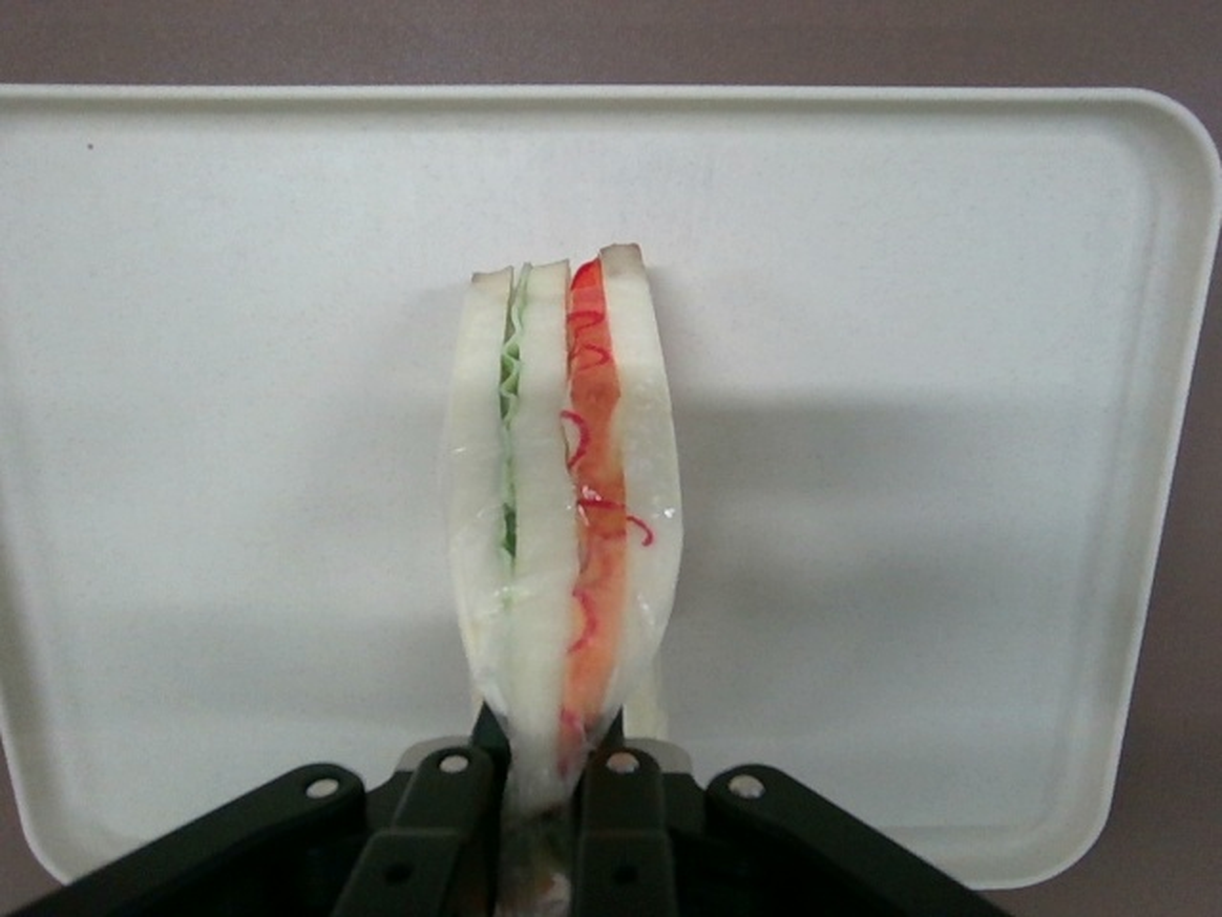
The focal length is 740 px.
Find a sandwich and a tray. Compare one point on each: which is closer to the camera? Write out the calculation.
Sandwich: at (566, 516), depth ≈ 14.1 cm
Tray: at (230, 478), depth ≈ 23.5 cm
Compare the depths: 14.1 < 23.5
Answer: sandwich
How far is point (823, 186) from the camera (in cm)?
21.6
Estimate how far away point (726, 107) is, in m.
0.210
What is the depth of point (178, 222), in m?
0.215
